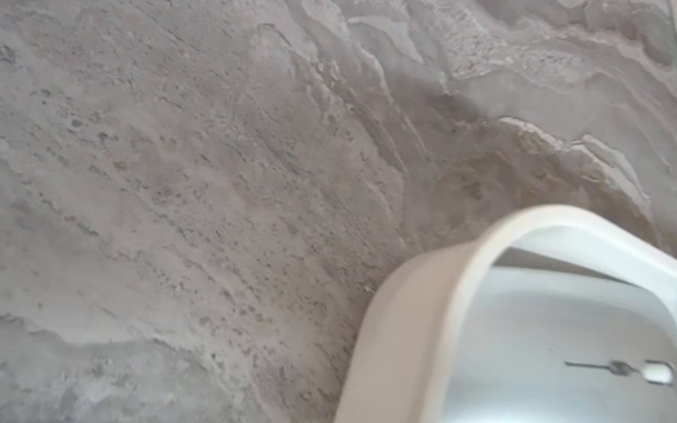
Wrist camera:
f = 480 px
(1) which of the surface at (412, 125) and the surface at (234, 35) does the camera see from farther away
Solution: the surface at (412, 125)
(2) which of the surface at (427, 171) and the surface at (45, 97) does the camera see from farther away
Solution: the surface at (427, 171)
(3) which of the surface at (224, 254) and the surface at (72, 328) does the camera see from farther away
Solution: the surface at (224, 254)
